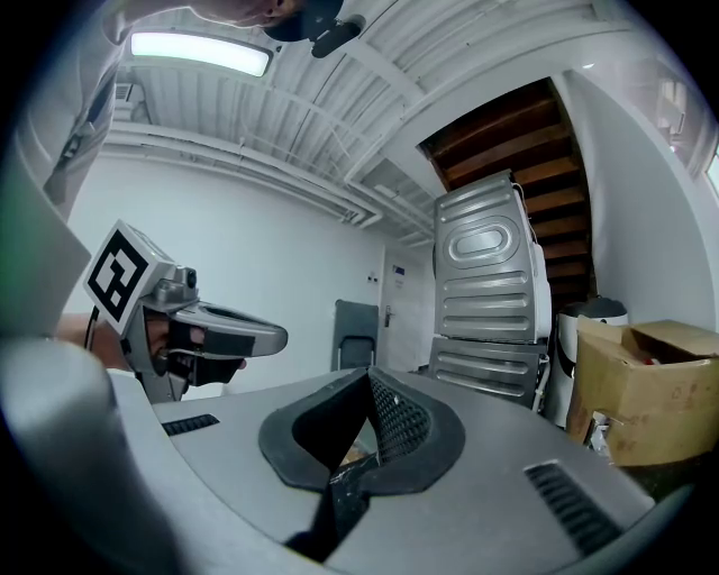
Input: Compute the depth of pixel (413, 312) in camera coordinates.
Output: 2.88 m
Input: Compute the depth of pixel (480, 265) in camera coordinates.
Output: 0.68 m
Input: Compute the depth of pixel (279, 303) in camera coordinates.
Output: 1.63 m
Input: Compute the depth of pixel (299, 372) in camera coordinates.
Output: 1.66 m
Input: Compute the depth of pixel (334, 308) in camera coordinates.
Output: 2.00 m
